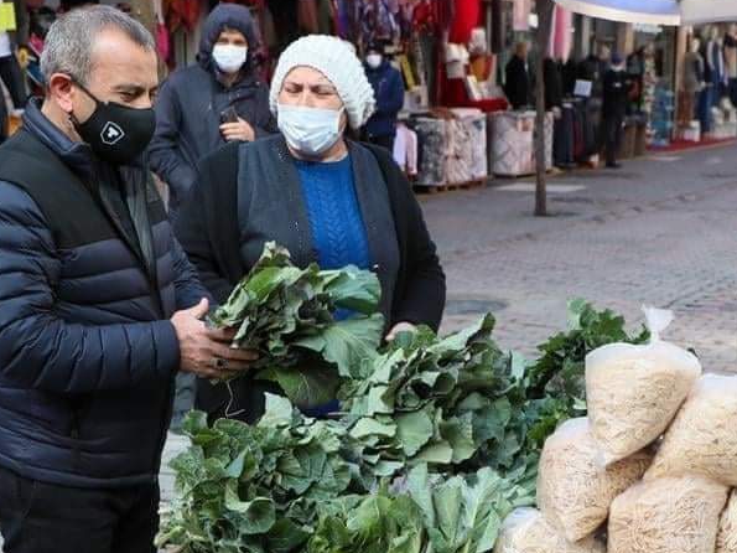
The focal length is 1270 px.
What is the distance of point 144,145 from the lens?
9.25 feet

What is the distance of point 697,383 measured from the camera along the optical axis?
2.17 metres

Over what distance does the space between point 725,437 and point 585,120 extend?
19354 millimetres

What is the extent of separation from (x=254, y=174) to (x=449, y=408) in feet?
4.14

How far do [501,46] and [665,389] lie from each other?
18.9 meters

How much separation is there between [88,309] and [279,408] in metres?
0.51

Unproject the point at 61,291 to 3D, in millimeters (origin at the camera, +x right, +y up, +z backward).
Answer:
(-647, -32, -2723)

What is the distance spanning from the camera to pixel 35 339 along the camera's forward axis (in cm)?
261

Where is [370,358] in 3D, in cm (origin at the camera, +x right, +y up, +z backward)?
(1, -17, -270)

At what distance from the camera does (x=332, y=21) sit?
1582cm

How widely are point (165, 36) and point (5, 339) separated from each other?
1028 cm

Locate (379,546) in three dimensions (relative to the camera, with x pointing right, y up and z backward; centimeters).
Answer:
(2, -48, -226)

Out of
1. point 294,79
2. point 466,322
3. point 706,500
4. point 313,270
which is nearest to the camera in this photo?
point 706,500

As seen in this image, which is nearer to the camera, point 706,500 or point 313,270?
point 706,500

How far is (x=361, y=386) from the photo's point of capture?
2.62 meters

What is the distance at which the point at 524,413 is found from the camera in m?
2.71

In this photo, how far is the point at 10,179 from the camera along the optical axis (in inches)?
105

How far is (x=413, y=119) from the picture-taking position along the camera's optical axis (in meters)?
17.1

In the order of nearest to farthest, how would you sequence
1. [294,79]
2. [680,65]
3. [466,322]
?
1. [294,79]
2. [466,322]
3. [680,65]

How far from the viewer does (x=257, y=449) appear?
94.3 inches

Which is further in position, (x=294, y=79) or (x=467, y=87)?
(x=467, y=87)

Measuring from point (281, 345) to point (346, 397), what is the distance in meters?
0.17

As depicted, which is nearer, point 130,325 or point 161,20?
point 130,325
